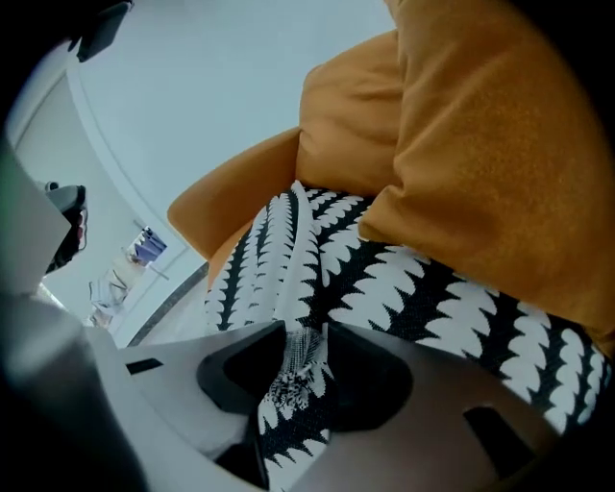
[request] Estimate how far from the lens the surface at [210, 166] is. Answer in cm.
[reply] 74.9 cm or so.
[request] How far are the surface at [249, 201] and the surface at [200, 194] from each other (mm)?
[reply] roughly 128 mm
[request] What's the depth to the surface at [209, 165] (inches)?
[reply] It's about 29.3 in away.
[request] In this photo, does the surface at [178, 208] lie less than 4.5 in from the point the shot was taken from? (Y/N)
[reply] N.
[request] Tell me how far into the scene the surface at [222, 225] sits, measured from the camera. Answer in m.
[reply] Maybe 0.360 m.
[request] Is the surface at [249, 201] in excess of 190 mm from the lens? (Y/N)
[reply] Y.
